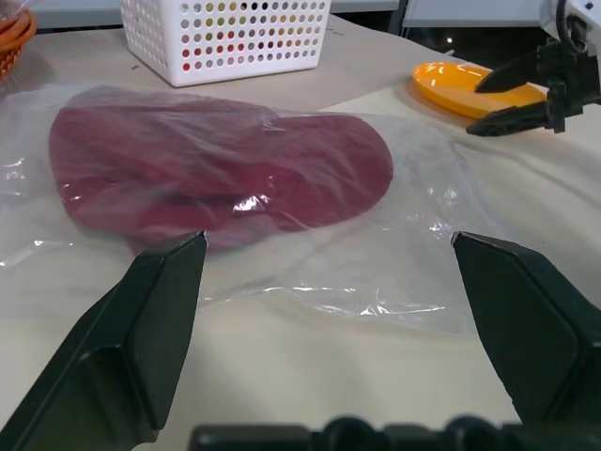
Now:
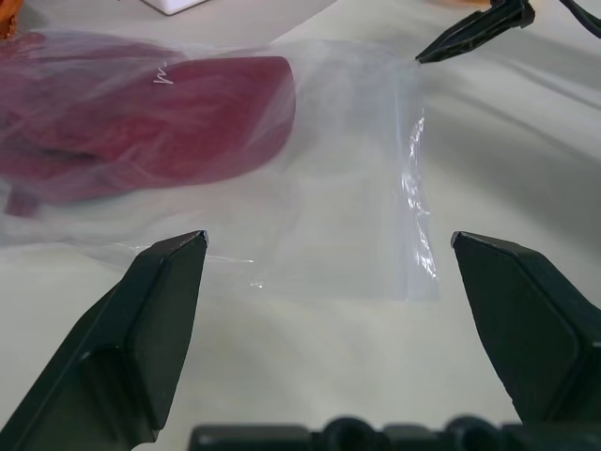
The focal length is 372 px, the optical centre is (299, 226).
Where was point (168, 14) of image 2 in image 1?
[175, 86]
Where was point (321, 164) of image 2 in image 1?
[289, 253]
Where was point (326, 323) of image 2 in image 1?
out of view
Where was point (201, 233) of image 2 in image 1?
on the gripper
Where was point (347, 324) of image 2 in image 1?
out of view
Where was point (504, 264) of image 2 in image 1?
on the gripper
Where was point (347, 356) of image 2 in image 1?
out of view
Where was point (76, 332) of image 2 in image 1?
on the gripper
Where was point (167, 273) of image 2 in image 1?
on the gripper
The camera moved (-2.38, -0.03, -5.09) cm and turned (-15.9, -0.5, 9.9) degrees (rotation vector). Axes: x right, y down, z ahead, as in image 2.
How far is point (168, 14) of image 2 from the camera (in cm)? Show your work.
Match in image 1: (175, 86)
Lens distortion: small
With the camera's turn undone = (175, 86) rotated by (15.9, 0.5, -9.9) degrees = (125, -19)
Parallax in x = 125 - 168 = -43 px
Pixels from centre = 125 - 299 = -174 px
Depth = (focal length × move right - pixels from centre × move ahead) / parallax = (372 × (-2.38) - (-174) × (-5.09)) / (-43) = (-885.36 - 885.66) / (-43) = -1771.02 / (-43) = 41.2 cm
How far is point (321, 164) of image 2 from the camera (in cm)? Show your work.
Match in image 1: (289, 253)
Lens distortion: small
With the camera's turn undone = (289, 253) rotated by (15.9, 0.5, -9.9) degrees = (288, 150)
Parallax in x = 288 - 321 = -33 px
Pixels from centre = 288 - 299 = -11 px
Depth = (focal length × move right - pixels from centre × move ahead) / parallax = (372 × (-2.38) - (-11) × (-5.09)) / (-33) = (-885.36 - 55.99) / (-33) = -941.35 / (-33) = 28.5 cm
